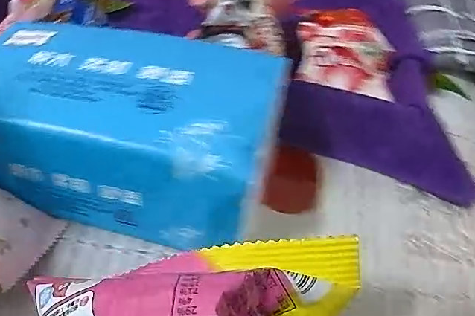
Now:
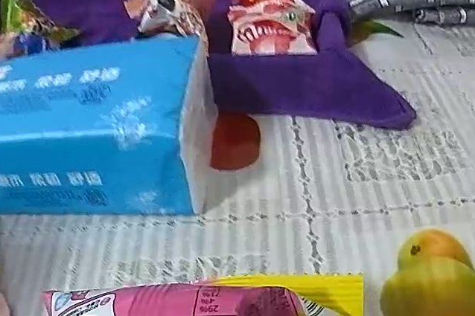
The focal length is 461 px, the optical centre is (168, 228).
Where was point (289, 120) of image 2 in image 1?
[355, 170]
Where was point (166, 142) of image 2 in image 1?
[236, 184]
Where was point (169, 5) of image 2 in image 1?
[244, 4]
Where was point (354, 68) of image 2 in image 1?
[433, 131]
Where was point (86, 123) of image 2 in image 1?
[142, 134]
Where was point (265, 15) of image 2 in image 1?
[340, 42]
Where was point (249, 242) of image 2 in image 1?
hidden
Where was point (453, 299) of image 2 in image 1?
out of view
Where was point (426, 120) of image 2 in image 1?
out of view
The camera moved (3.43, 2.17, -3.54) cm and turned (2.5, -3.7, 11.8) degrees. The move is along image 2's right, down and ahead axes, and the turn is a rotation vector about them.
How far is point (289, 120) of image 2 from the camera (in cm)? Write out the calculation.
Same point in image 1: (355, 170)
Lens distortion: too large to triangulate
Depth ~ 26.7 cm
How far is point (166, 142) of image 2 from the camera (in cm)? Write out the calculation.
Same point in image 1: (236, 184)
Lens distortion: small
Corrected for the turn = (236, 184) rotated by (-2.5, 3.7, -11.8) degrees = (258, 188)
Disparity in x = 258 - 166 = 92 px
Pixels from centre = 258 - 168 = 90 px
Depth = (focal length * move right - pixels from centre * move ahead) / disparity = (461 * 3.43 - 90 * (-3.54)) / 92 = (1581.23 - (-318.6)) / 92 = 1899.83 / 92 = 20.7 cm
